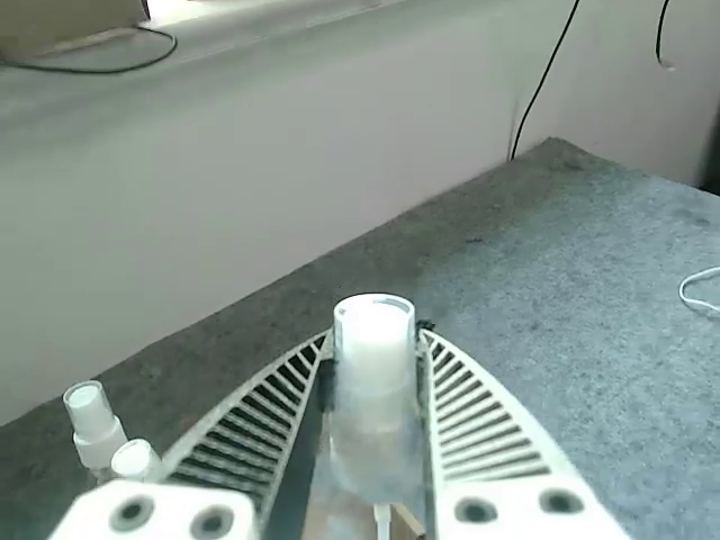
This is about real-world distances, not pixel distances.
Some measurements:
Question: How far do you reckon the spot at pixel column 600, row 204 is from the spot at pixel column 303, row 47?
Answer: ~37.0 cm

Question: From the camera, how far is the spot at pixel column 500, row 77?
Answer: ~60.5 cm

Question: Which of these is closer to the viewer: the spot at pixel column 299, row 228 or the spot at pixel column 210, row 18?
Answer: the spot at pixel column 210, row 18

